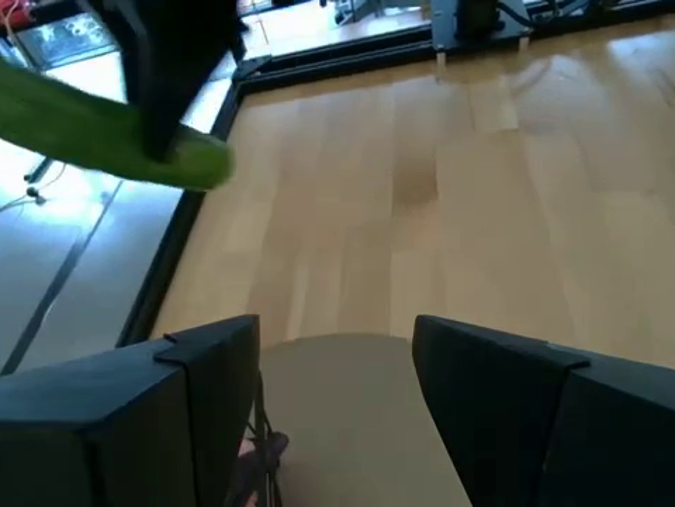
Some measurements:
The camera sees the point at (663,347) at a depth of 34.2 centimeters.
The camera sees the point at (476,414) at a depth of 8.7 centimeters.
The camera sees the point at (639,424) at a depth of 5.6 centimeters.
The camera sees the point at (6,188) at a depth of 259.1 centimeters.
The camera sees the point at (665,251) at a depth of 39.2 centimeters.
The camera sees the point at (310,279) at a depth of 45.5 centimeters.
